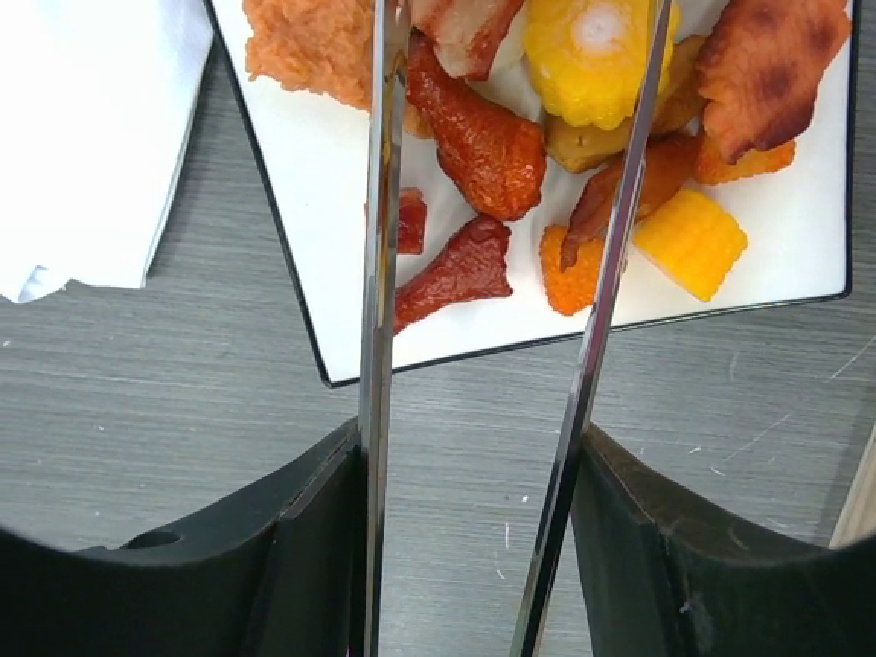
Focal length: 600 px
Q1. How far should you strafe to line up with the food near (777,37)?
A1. right by 9.3 cm

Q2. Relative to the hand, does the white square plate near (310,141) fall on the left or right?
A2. left

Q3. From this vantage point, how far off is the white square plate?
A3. 21.7 cm

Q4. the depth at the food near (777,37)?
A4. 18.1 cm

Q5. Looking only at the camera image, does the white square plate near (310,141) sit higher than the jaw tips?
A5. yes

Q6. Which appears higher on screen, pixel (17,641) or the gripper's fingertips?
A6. the gripper's fingertips

